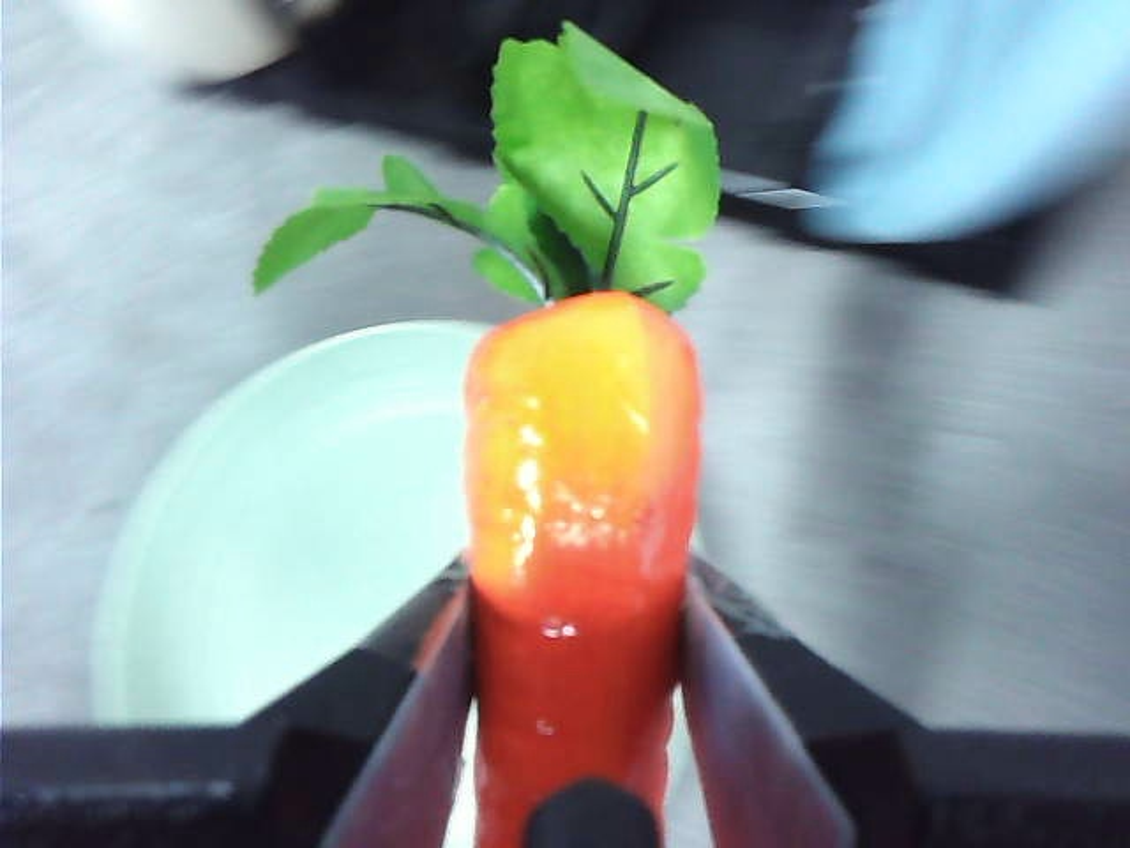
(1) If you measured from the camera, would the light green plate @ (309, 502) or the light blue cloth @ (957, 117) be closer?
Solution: the light blue cloth
